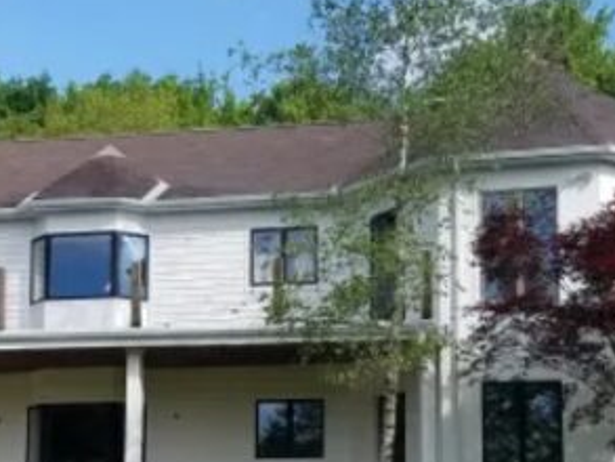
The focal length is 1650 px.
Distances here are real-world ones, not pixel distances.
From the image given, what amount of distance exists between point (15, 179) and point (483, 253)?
10659 millimetres

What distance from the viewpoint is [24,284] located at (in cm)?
2827

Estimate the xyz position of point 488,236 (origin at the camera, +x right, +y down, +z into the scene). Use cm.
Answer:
(253, 8, 2315)

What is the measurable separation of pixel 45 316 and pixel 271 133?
21.3ft

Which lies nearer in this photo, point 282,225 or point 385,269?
point 385,269

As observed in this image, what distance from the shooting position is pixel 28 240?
1119 inches

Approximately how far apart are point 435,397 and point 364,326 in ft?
9.04

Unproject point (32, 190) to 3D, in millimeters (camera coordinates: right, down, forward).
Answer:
(-4910, -728, 29388)

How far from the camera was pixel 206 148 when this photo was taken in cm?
3103

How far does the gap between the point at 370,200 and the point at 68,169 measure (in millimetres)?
9008

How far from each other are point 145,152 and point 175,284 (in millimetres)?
3939

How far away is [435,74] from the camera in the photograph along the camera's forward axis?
76.2 feet

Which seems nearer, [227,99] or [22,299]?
[22,299]

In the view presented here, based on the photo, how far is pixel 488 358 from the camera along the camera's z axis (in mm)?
23765

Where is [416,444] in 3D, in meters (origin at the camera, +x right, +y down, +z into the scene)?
(1.74, 3.41, 26.21)

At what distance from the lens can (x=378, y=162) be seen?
2596cm

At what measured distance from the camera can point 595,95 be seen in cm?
2853

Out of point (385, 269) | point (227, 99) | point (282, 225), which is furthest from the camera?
point (227, 99)

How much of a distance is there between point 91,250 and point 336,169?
15.1 feet

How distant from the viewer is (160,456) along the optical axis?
2751 centimetres

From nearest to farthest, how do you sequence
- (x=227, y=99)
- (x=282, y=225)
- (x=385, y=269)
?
(x=385, y=269)
(x=282, y=225)
(x=227, y=99)

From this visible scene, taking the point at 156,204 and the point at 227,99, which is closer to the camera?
the point at 156,204

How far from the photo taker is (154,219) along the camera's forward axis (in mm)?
28119
